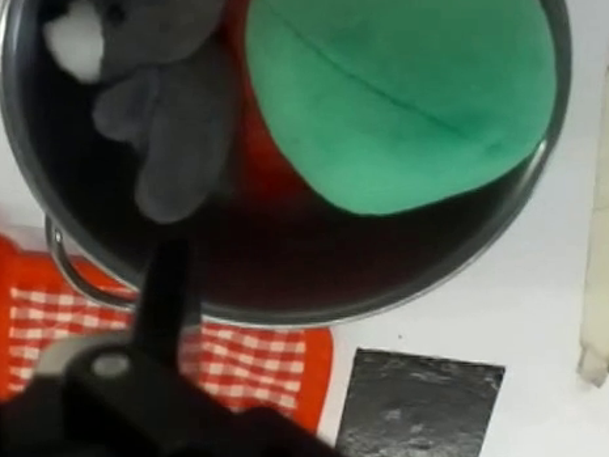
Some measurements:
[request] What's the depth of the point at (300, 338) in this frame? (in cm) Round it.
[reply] About 29 cm
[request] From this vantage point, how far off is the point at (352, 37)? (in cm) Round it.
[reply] About 18 cm
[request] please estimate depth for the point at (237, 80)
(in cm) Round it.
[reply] About 23 cm
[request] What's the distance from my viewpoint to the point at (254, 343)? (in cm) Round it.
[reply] About 29 cm
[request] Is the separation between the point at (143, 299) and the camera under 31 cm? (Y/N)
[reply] Y
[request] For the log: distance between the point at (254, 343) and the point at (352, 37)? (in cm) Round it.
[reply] About 14 cm
